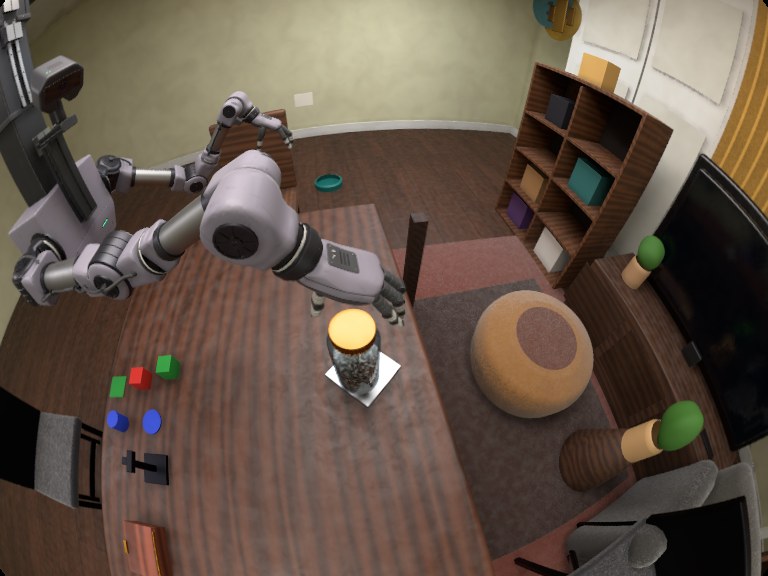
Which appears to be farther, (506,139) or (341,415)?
(506,139)

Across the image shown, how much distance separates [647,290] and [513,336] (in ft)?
3.202

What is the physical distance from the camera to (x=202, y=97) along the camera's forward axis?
2.511 m

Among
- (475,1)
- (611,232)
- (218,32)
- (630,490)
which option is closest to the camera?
(630,490)

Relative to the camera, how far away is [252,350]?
689 millimetres

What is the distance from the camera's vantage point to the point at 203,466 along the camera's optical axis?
485 mm

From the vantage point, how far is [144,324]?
2.328ft

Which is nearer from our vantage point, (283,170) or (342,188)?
(283,170)

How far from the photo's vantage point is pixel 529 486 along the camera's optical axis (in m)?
1.022

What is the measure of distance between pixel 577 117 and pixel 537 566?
2293 millimetres

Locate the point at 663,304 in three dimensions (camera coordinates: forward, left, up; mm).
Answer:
(1128, -1667, -98)

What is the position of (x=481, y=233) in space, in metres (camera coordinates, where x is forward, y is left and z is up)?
(2.159, -0.774, 0.433)

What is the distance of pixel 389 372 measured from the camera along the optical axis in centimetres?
65.5

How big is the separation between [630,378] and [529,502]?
845 millimetres

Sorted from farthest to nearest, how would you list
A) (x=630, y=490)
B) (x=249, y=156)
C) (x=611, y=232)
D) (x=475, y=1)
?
1. (x=475, y=1)
2. (x=611, y=232)
3. (x=630, y=490)
4. (x=249, y=156)

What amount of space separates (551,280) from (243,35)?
4018mm

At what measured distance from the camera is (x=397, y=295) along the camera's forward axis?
370 mm

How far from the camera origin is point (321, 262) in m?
0.297

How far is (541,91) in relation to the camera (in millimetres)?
1501

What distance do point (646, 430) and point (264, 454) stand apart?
1.310 meters

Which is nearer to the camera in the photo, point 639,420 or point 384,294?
point 384,294

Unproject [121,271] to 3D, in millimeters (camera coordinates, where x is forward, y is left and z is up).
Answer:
(300, 391, 25)

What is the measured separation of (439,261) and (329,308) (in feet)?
4.200
